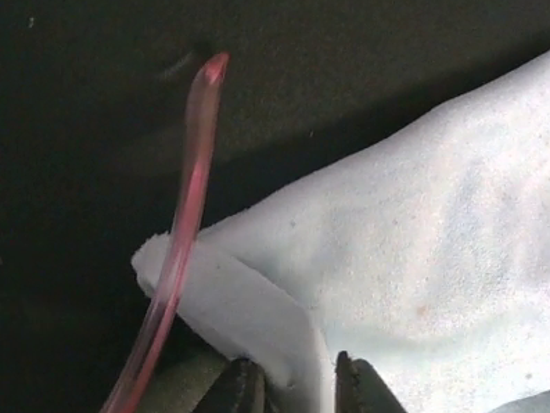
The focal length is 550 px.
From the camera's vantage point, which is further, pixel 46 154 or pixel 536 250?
pixel 536 250

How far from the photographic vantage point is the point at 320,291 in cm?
10.6

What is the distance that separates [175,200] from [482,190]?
0.233 ft

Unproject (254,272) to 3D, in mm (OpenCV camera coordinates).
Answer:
(-4, 12, 97)

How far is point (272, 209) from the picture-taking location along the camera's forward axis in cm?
10.1

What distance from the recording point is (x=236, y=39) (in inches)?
4.14

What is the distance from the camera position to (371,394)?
0.241ft

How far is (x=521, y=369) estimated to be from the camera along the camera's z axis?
0.440 feet

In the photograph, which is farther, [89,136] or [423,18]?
[423,18]

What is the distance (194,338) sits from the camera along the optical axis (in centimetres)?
10.8

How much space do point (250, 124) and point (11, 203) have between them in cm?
4.5

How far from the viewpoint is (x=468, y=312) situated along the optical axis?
124 millimetres

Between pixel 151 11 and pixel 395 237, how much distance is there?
0.211ft

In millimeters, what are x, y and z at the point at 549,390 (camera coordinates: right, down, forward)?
(73, 49, 142)

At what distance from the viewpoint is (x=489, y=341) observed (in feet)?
0.42

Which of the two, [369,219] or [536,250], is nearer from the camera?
[369,219]

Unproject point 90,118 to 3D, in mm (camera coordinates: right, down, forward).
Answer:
(-32, -15, 96)

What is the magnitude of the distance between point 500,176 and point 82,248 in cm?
9.5

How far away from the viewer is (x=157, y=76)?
0.10 m

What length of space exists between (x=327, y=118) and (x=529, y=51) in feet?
0.21

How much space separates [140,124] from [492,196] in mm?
82
